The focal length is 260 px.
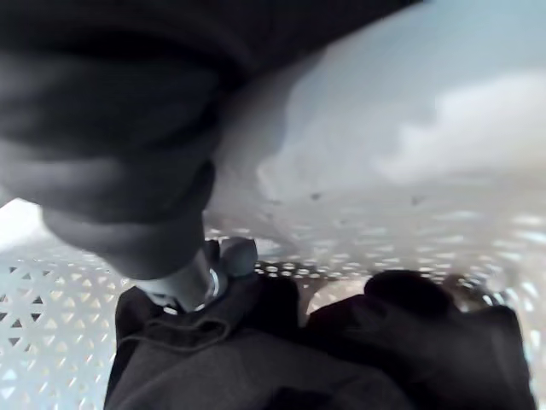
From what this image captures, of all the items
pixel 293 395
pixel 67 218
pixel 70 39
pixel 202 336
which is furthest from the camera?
pixel 202 336

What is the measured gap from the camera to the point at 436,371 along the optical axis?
0.346 feet

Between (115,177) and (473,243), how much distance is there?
4.69 inches

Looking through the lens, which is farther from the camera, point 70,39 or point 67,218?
point 67,218

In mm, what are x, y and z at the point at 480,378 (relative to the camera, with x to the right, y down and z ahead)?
(84, 64, 99)

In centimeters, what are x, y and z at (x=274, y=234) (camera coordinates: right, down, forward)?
(0.4, 0.8, 10.9)

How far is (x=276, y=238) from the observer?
0.372ft

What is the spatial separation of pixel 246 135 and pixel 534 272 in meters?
0.133

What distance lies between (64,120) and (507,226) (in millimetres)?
118

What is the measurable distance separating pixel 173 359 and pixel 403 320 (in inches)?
4.01

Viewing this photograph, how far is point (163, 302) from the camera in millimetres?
98

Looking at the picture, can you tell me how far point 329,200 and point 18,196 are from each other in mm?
75

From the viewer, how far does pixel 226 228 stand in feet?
0.354

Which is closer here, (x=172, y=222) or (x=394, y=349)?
(x=172, y=222)

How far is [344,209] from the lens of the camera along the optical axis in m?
0.079

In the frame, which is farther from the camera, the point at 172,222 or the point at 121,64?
the point at 172,222

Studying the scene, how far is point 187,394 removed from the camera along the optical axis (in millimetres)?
86

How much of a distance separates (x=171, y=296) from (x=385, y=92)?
0.295 feet

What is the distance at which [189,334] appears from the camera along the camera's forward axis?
104 mm

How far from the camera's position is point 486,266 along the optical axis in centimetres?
12.2

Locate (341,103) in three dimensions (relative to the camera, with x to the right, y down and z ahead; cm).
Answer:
(1.6, -2.4, 5.5)

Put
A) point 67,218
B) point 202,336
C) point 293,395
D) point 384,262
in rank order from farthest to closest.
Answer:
point 384,262
point 202,336
point 293,395
point 67,218

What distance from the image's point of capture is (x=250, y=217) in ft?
0.313
